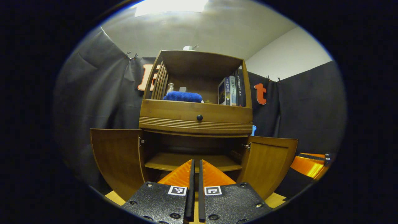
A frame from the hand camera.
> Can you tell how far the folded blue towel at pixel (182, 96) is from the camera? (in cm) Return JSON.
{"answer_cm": 44.8}
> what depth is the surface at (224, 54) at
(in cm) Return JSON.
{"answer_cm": 52.8}
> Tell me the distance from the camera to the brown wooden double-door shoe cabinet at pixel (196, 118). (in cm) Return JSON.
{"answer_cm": 41.3}
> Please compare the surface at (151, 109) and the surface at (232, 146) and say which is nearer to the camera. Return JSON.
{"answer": "surface at (151, 109)"}
